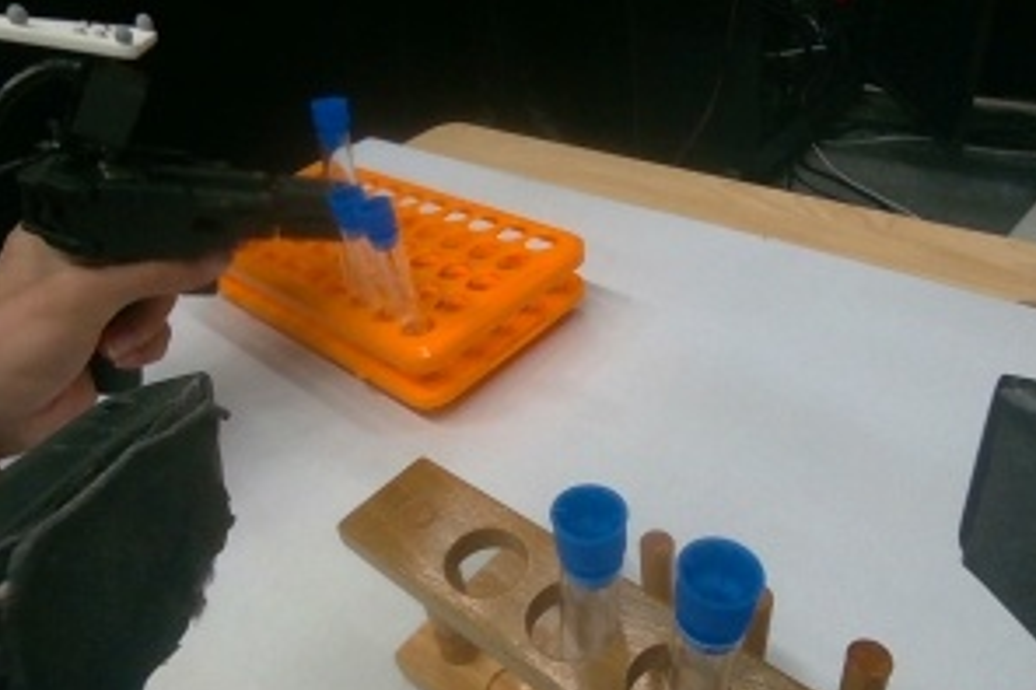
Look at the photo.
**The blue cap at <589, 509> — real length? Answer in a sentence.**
Based on the photo, the length of the blue cap at <589, 509> is estimated at 21 millimeters.

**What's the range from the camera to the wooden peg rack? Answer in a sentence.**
The camera is separated from the wooden peg rack by 213 millimeters.

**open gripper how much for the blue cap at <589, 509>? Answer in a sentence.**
The blue cap at <589, 509> has a width of 14 millimeters.

